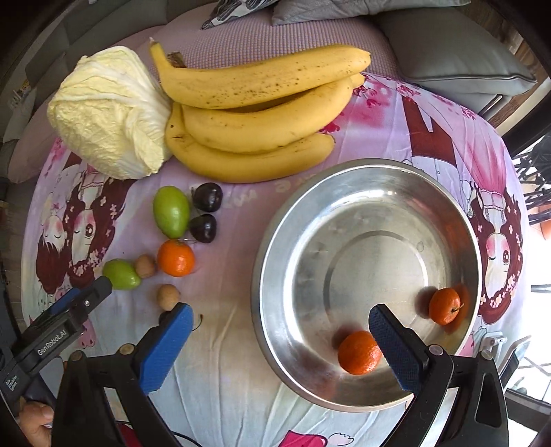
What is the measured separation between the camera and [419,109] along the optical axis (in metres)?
0.217

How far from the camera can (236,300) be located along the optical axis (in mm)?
189

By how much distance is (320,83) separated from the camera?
132 millimetres

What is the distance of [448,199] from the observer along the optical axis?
0.163m

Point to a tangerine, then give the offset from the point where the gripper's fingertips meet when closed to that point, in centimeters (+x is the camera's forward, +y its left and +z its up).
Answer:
[176,258], offset (3.8, 9.0, 2.3)

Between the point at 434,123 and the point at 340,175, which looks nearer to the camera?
the point at 340,175

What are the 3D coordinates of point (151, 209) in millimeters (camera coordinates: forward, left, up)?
(203, 143, 37)

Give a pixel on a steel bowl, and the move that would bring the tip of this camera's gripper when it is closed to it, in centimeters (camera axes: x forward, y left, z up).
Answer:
(372, 193), offset (5.9, -9.0, 8.5)

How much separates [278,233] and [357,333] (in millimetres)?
107

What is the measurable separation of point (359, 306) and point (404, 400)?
0.383 feet

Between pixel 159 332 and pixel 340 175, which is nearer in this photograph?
pixel 159 332

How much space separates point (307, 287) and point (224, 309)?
0.081 meters

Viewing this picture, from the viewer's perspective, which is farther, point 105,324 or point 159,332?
point 105,324

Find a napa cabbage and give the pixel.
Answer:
(110,113)

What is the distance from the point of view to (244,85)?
0.400 feet

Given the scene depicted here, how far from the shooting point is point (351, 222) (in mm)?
194

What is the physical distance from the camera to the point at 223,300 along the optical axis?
0.621ft

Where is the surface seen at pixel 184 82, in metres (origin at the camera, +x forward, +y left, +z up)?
(0.112, 0.071, 0.119)

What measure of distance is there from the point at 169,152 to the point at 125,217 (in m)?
0.096

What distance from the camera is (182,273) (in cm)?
17.0
